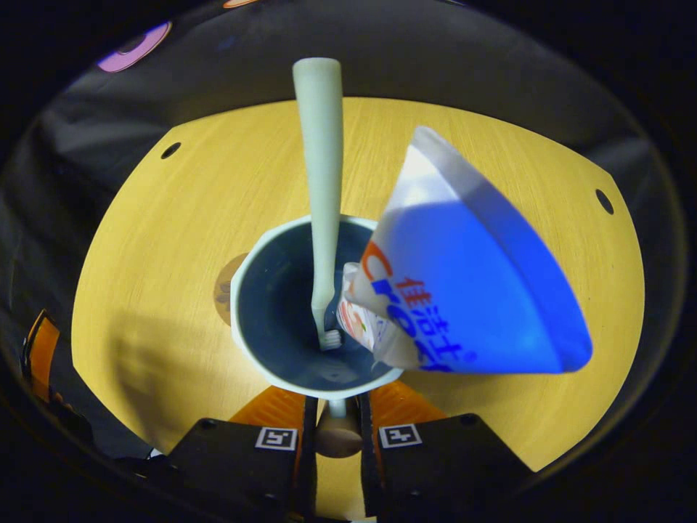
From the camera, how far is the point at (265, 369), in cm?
About 7.1 cm.
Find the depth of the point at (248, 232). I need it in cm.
About 23.2 cm.
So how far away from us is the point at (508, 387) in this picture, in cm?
About 14.6 cm.
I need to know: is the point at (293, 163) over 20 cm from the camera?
Yes.
